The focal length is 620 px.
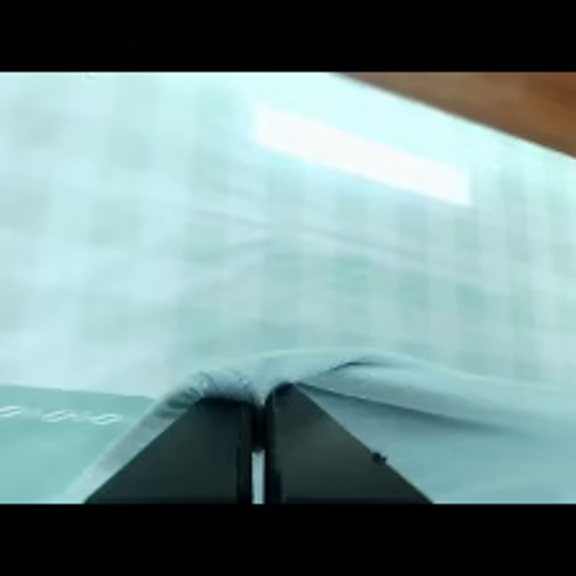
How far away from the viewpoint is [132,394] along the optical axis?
1.550 feet

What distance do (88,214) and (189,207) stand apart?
88mm

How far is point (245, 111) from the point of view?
1.963 feet

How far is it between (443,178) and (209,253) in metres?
0.308

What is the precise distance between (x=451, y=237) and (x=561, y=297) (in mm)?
168

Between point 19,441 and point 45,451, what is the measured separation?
19 millimetres

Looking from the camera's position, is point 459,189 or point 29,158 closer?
point 29,158

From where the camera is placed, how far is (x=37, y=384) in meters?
0.446

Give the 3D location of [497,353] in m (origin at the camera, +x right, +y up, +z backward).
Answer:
(0.244, -0.059, -0.658)

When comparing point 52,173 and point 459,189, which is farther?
point 459,189

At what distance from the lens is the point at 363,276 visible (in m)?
0.608

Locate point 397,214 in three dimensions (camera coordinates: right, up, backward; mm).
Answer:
(135, 88, -650)

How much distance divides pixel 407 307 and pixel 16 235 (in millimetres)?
369

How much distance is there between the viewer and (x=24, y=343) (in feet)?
1.475

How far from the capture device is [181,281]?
0.521 meters

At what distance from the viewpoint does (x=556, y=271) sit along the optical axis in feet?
2.417

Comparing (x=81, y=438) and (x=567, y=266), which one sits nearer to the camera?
(x=81, y=438)

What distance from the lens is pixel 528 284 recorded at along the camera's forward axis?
2.326 feet

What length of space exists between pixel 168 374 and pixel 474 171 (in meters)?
0.446

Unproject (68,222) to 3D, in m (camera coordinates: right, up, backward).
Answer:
(-0.159, 0.060, -0.491)

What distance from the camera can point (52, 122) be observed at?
509mm
